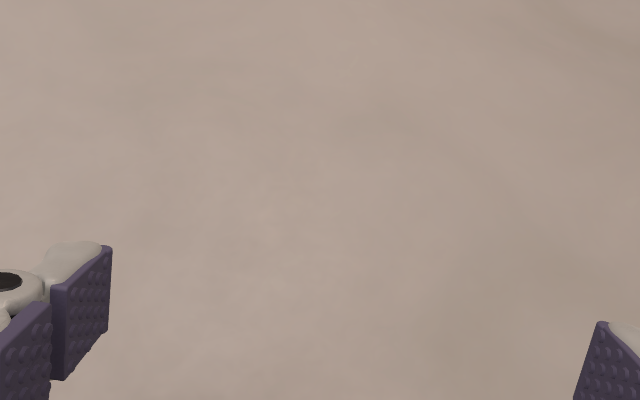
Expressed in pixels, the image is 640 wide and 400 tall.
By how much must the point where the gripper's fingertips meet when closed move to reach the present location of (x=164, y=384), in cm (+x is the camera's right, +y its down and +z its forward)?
(-16.6, 15.8, 46.4)

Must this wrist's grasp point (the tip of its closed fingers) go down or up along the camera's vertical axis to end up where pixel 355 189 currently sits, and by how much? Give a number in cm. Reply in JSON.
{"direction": "up", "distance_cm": 4.4}

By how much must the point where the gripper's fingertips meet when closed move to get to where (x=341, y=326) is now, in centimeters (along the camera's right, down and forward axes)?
(1.7, 11.1, 52.1)

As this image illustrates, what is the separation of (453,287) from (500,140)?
9.97 inches

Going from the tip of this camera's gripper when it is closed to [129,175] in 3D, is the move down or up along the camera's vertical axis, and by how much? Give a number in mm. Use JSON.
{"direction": "up", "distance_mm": 61}

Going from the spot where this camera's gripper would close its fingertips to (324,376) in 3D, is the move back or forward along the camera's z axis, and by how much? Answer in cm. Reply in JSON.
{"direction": "forward", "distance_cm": 48.8}

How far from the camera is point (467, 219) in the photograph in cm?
76.8

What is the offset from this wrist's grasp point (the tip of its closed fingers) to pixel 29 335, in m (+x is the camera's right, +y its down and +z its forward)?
(-0.058, -0.006, -0.041)

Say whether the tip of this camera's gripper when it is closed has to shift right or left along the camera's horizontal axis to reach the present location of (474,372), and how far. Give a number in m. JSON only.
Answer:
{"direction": "right", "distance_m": 0.162}

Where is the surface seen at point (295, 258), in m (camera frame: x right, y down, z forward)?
(-0.029, 0.069, 0.708)

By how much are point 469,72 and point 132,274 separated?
1.891ft

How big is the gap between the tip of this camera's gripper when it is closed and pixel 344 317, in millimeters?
538

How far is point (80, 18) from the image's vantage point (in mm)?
886

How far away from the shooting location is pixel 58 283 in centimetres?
12.0

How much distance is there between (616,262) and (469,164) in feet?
0.727

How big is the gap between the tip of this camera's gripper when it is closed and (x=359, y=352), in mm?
526

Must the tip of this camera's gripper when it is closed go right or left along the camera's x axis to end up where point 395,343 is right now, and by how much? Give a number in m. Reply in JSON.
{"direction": "right", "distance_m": 0.076}

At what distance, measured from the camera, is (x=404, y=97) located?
87.4cm

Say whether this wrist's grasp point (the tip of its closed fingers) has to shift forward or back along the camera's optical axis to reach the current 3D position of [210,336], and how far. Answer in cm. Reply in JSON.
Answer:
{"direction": "forward", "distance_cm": 49.8}

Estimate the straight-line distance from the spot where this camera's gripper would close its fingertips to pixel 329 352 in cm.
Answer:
52.1
